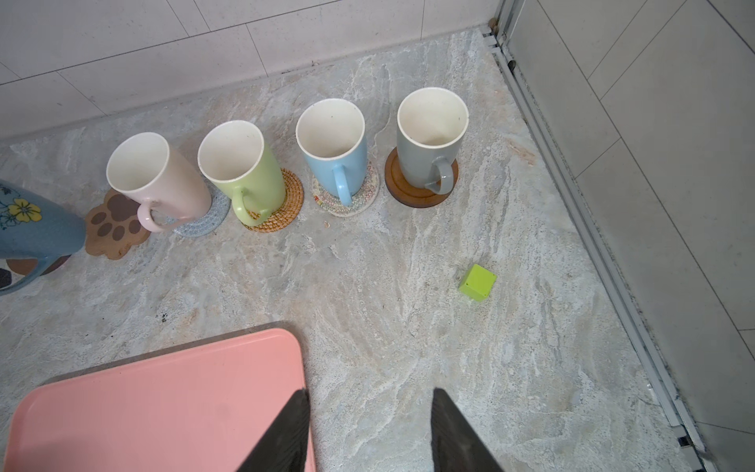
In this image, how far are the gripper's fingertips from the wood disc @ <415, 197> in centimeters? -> 32.4 centimetres
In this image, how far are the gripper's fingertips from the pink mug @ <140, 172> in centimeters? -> 43.4 centimetres
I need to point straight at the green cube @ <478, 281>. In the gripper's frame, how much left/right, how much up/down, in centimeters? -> right by 13.6 centimetres; down by 8.9 centimetres
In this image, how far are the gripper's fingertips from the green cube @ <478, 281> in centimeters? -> 26.8 centimetres
